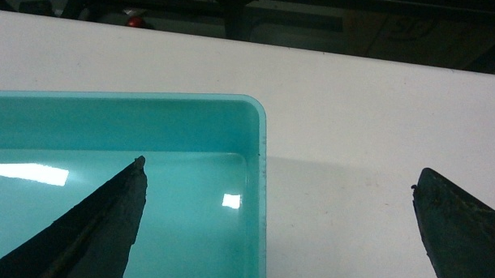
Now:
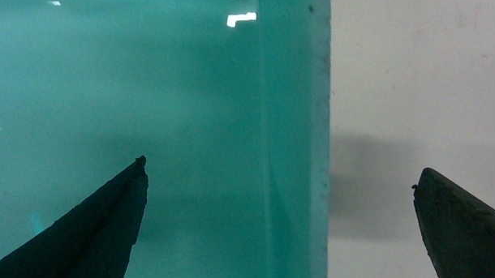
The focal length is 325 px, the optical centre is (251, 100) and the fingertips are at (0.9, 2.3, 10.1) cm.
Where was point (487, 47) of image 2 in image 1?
[386, 198]
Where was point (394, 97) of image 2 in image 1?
[332, 230]
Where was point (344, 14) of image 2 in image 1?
[297, 175]
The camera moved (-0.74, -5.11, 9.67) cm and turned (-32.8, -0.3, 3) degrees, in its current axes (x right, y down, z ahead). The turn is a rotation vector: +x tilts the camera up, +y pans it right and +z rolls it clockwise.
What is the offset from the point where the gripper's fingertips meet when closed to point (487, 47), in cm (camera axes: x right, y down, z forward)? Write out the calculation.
In image 1: (386, 198)
Lens distortion: small
Corrected for the turn = (386, 198) rotated by (32.8, 0.3, -3) degrees = (388, -1)
Disparity in x = 388 - 487 = -99 px
Pixels from centre = 388 - 251 = 137 px
Depth = (focal length * move right - pixels from centre * move ahead) / disparity = (325 * (-0.74) - 137 * 9.67) / (-99) = (-240.5 - 1324.79) / (-99) = -1565.29 / (-99) = 15.8 cm
Right of the camera = (x - centre x) * depth / focal length = (487 - 251) * 15.8 / 325 = 11.5 cm
Down from the camera = (y - centre y) * depth / focal length = (47 - 100) * 15.8 / 325 = -2.6 cm
Offset = (right, down, depth) - fingertips = (11.5, -2.6, 15.8) - (0.9, 2.3, 10.1) = (10.6, -4.9, 5.7) cm
Is that point where the fingertips would close? no
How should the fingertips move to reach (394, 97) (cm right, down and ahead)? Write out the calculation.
In image 1: (332, 230)
Lens distortion: small
Corrected for the turn = (332, 230) rotated by (32.8, 0.3, -3) degrees = (331, 33)
Disparity in y = 33 - 97 = -64 px
Pixels from centre = 33 - 100 = -67 px
Depth = (focal length * move down - pixels from centre * move ahead) / disparity = (325 * (-5.11) - (-67) * 9.67) / (-64) = (-1660.75 - (-647.89)) / (-64) = -1012.86 / (-64) = 15.8 cm
Right of the camera = (x - centre x) * depth / focal length = (394 - 251) * 15.8 / 325 = 7.0 cm
Down from the camera = (y - centre y) * depth / focal length = (97 - 100) * 15.8 / 325 = -0.1 cm
Offset = (right, down, depth) - fingertips = (7.0, -0.1, 15.8) - (0.9, 2.3, 10.1) = (6.1, -2.4, 5.7) cm
Is that point where the fingertips would close? no
